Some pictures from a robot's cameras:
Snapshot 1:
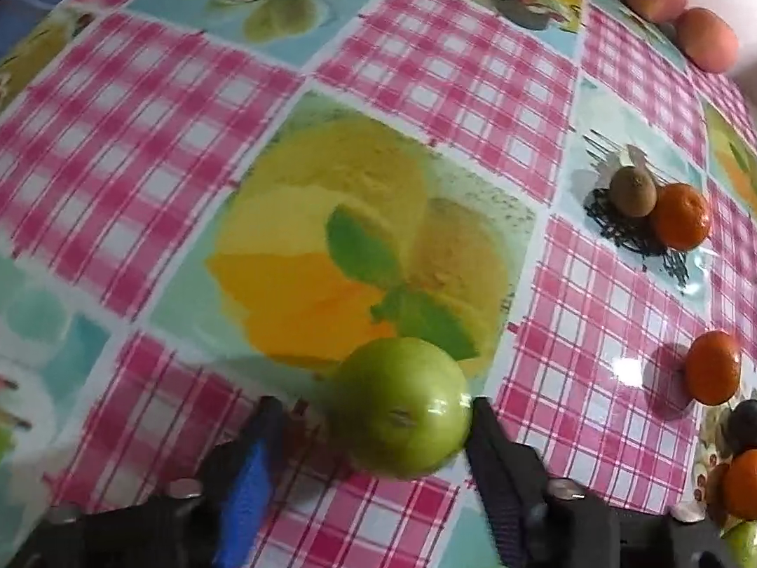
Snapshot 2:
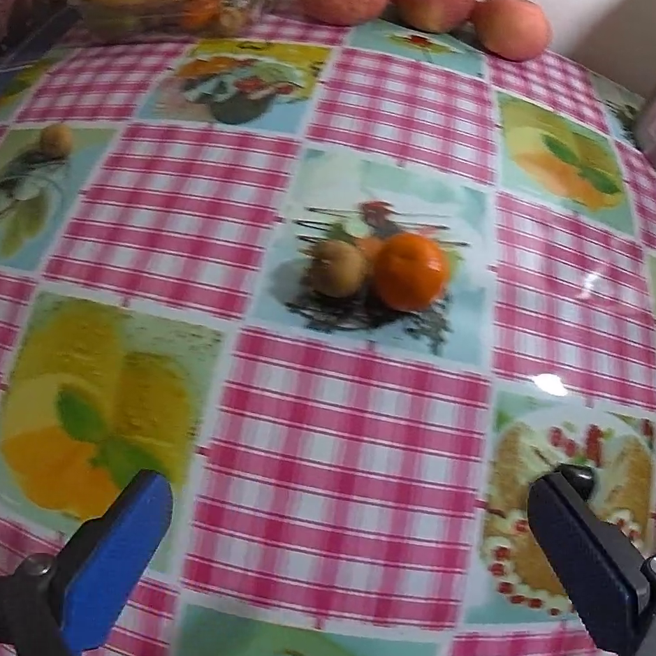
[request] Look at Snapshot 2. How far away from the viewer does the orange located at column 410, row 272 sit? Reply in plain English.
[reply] Approximately 18.5 centimeters.
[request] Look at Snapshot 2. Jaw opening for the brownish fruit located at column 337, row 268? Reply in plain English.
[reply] Around 2.6 centimeters, I'd say.
